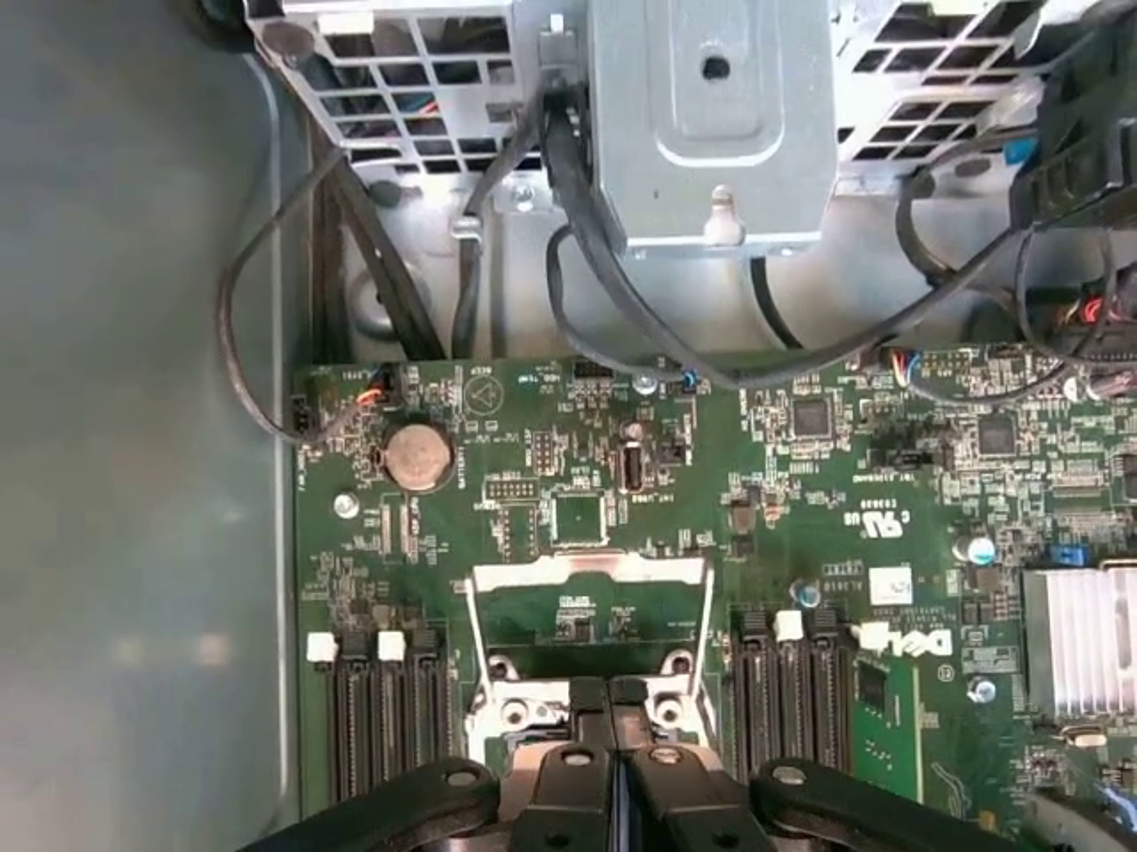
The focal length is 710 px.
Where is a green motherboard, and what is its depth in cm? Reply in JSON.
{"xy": [823, 551], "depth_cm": 21.9}
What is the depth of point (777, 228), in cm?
14.0
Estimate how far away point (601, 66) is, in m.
0.143
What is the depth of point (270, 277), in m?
0.213
